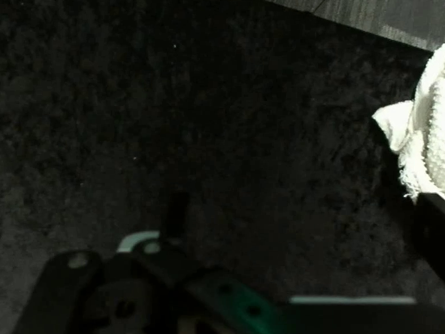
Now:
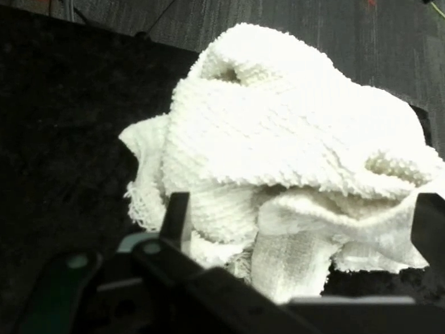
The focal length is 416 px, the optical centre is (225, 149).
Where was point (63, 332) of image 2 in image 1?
on the gripper
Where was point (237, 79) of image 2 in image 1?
out of view
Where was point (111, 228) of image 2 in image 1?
[362, 186]
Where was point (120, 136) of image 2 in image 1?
[373, 117]
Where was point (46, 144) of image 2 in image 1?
[319, 118]
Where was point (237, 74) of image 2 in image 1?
out of view
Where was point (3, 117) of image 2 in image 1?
[290, 94]
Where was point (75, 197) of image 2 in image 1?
[338, 159]
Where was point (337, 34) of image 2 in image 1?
out of view
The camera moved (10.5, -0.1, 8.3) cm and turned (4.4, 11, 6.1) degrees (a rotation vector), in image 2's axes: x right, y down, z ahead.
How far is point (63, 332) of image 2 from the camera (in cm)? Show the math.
Match in image 1: it moves with the camera, so can't triangulate
Depth ≈ 8.3 cm
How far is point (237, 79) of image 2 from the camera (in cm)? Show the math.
Match in image 1: out of view, so can't triangulate
Depth ≈ 23.4 cm
